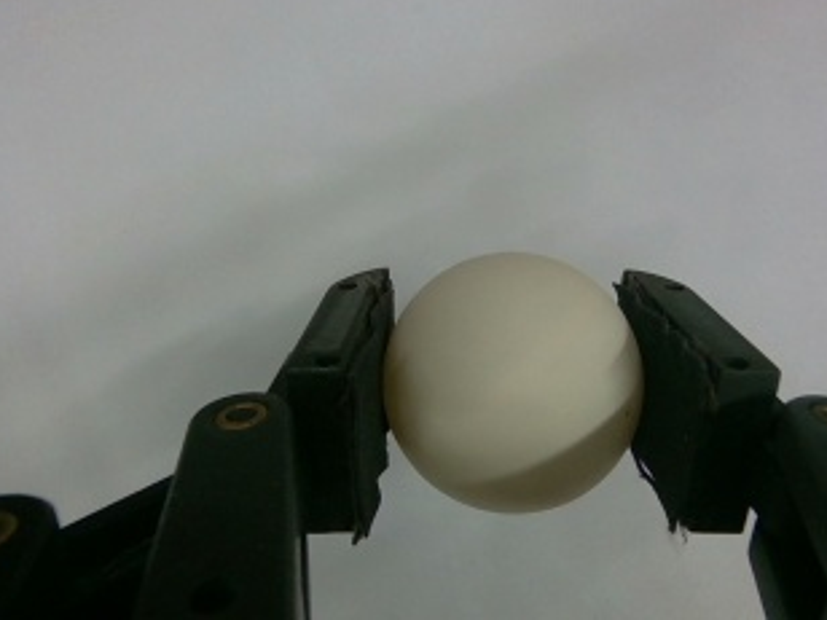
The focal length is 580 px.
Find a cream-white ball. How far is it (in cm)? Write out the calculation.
Position in the image: (514, 385)
Edges: (385, 382), (643, 382)
Apparent size = 643 − 385 = 258 px
Physical size ≈ 3.9 cm
Depth = focal length × physical size ÷ apparent size = 580 × 3.9 ÷ 258 = 8.8 cm
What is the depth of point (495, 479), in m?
0.083
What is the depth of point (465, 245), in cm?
19.3
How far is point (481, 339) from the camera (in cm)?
8.5
